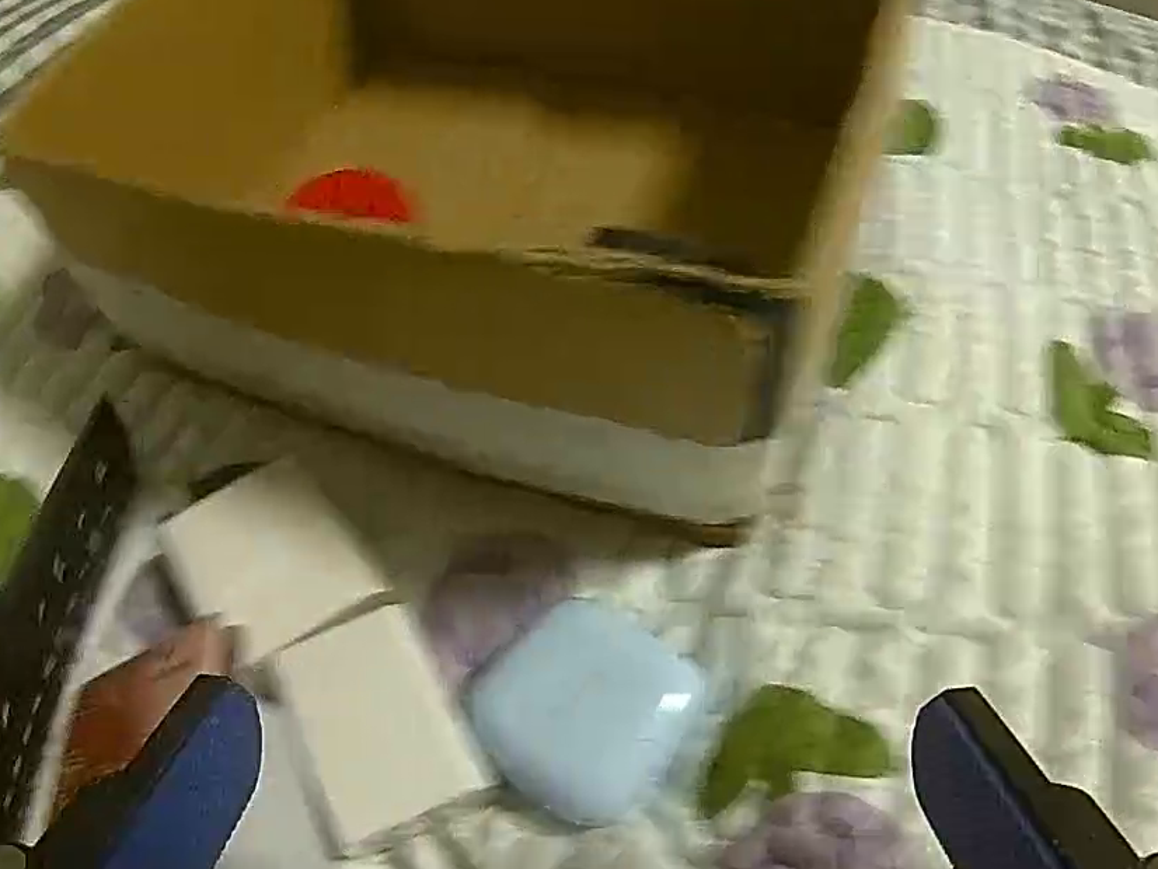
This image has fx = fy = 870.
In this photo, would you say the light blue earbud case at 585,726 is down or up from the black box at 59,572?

Down.

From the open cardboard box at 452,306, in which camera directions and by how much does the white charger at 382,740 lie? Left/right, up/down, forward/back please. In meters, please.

0.022 m to the left, 0.096 m down and 0.025 m forward.

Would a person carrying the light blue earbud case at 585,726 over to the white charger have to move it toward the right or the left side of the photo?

Left.

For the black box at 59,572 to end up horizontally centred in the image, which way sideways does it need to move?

Right.

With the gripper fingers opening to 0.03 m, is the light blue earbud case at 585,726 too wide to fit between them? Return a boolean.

True

